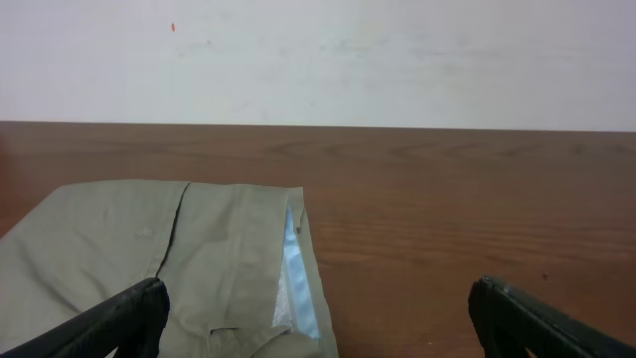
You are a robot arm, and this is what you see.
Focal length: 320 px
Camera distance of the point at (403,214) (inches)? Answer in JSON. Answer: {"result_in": 15.6}
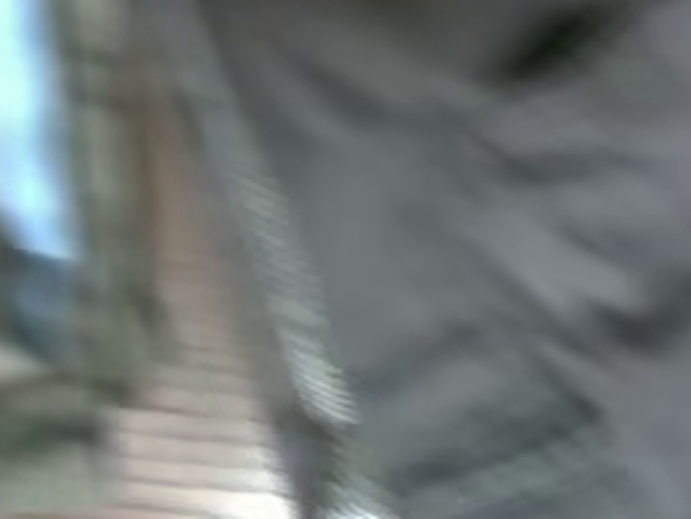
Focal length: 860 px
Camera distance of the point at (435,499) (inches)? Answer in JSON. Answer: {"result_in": 9.4}
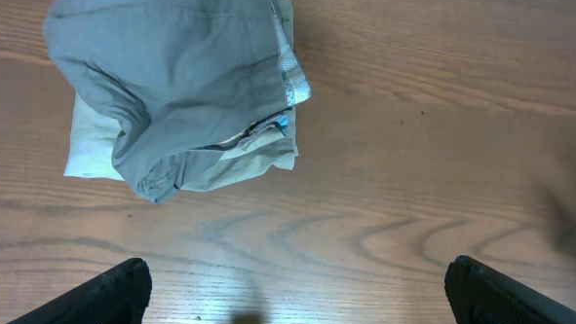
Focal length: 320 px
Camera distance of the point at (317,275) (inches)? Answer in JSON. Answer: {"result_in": 17.4}
